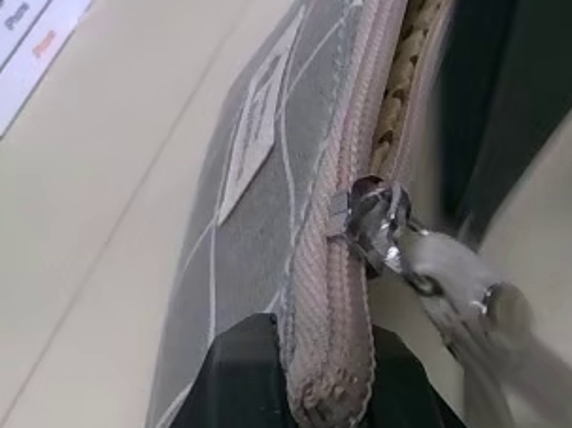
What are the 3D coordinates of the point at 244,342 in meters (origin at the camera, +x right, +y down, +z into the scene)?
(-0.004, 0.013, 0.076)

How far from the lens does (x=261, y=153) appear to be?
137 millimetres

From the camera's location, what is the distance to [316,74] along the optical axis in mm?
115

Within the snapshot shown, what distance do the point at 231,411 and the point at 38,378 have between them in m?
0.218

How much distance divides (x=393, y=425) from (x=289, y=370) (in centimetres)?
1.1

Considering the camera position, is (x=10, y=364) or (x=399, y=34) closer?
(x=399, y=34)

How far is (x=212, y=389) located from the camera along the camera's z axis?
6.9 centimetres

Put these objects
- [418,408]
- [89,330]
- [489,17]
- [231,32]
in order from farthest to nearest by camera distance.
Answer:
[231,32] → [89,330] → [489,17] → [418,408]

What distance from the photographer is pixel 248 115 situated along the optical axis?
0.158m

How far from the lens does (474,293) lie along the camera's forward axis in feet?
0.236

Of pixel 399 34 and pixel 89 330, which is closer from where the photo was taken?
pixel 399 34

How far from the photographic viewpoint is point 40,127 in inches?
18.43

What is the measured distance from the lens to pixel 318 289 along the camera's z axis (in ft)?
0.246

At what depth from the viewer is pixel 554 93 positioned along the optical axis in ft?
0.307

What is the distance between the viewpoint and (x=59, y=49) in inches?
21.92

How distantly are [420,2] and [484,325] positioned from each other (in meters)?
0.051

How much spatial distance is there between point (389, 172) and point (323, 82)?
2.5 centimetres

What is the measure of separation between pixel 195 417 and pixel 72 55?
50.0 cm

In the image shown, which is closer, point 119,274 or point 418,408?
point 418,408

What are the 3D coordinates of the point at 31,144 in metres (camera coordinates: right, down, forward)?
(-0.160, -0.044, 0.461)

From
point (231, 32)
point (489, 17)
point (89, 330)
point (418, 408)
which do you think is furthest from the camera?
point (231, 32)

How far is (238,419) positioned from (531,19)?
0.189 ft

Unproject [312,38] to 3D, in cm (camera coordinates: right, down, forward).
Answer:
(0.4, -2.9, 12.7)
